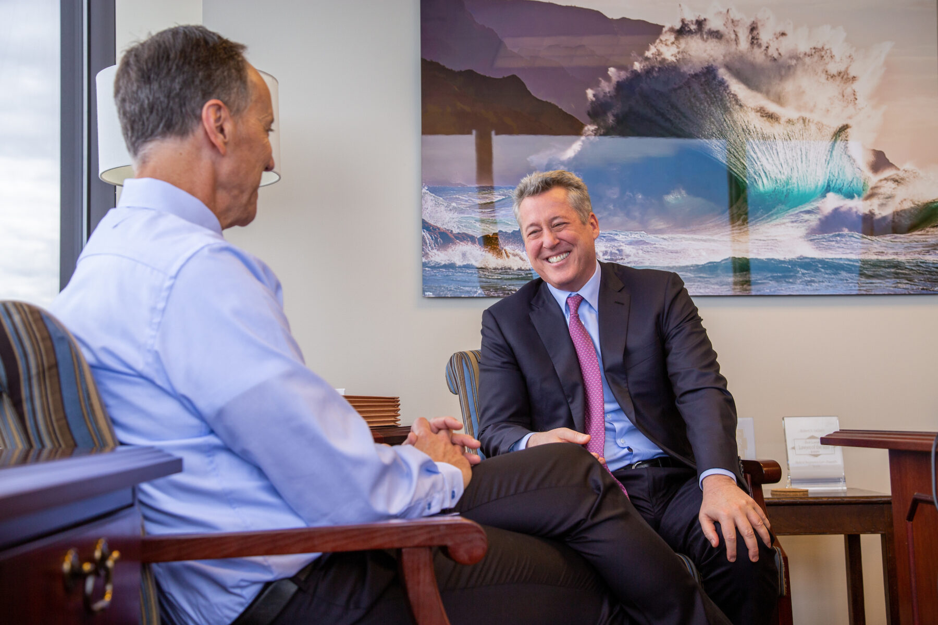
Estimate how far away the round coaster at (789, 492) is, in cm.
261.7
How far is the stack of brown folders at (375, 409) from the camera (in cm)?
265.6
